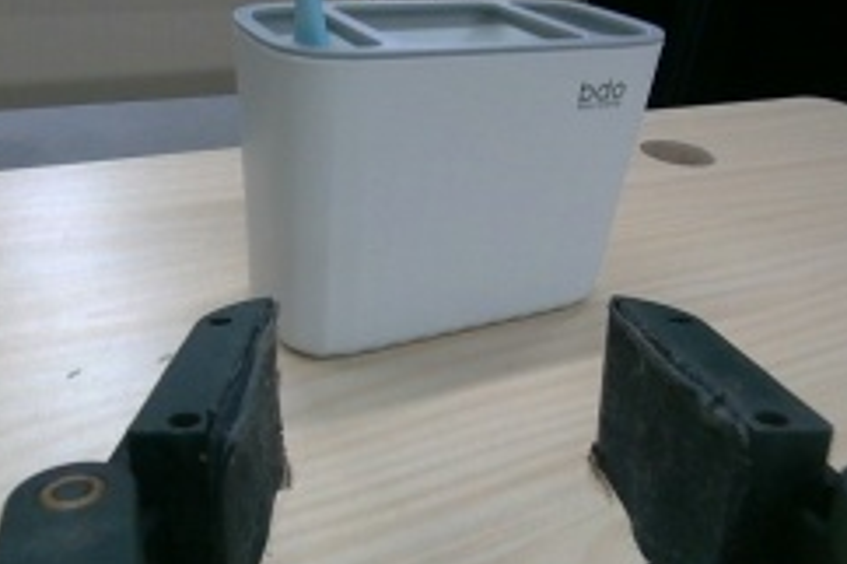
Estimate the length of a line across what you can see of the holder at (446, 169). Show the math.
Real span ~ 13.0 cm
Edge pixels: (445, 3), (462, 328)
Apparent span = sqrt((462 - 445)**2 + (328 - 3)**2) = 325 px
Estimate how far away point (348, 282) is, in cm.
26.1
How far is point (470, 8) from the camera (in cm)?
30.7
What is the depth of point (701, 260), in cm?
37.2
